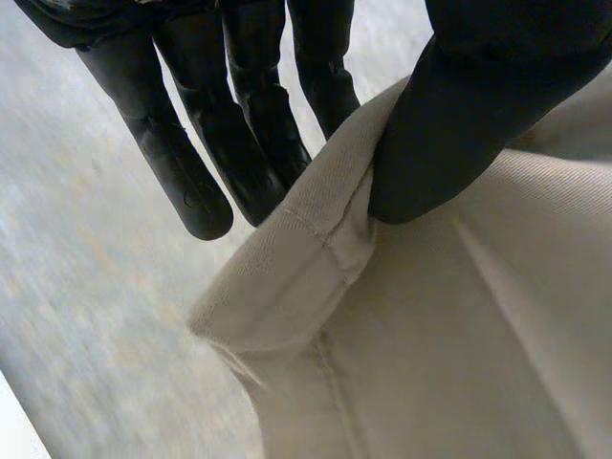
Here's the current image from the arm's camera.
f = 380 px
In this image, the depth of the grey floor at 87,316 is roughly 66 cm.
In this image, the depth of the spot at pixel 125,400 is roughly 64 cm.
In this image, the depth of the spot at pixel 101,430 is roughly 63 cm.
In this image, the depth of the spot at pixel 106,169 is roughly 71 cm.
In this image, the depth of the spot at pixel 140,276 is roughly 68 cm.
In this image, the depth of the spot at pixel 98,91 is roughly 74 cm.
